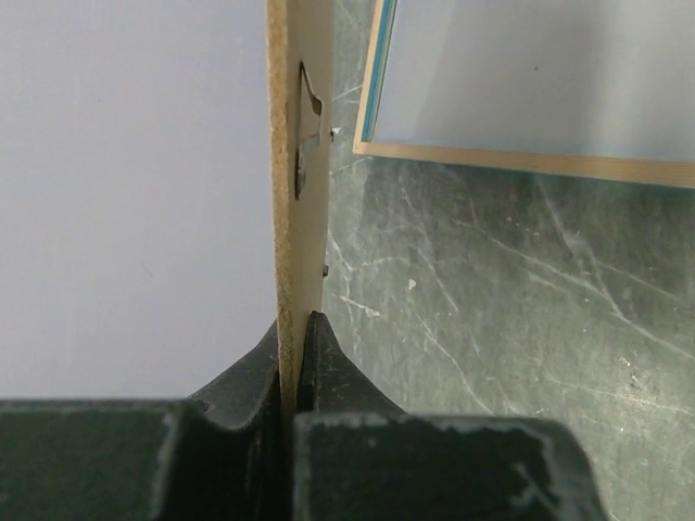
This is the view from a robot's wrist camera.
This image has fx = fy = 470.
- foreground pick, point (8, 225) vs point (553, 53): point (553, 53)
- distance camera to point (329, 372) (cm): 9.2
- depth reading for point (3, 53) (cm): 49.0
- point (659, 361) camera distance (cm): 32.1
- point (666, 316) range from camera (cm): 31.8
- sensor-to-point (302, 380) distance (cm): 9.2
